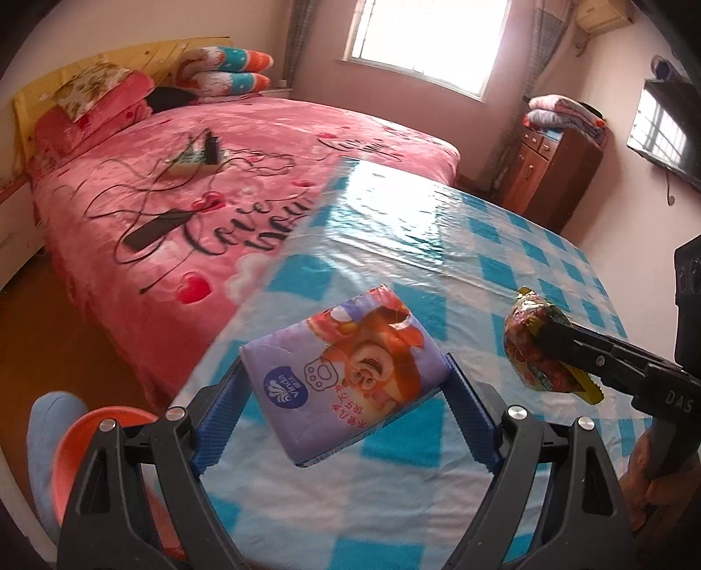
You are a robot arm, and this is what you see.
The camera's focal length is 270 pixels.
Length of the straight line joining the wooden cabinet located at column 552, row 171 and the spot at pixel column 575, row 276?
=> The distance is about 119.9 cm.
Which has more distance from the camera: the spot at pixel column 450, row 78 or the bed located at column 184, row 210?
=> The spot at pixel column 450, row 78 is further.
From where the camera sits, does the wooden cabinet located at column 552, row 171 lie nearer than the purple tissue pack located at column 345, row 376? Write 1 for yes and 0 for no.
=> 0
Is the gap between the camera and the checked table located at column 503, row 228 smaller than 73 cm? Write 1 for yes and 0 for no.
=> 1
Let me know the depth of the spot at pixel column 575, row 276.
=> Its depth is about 37.8 cm.
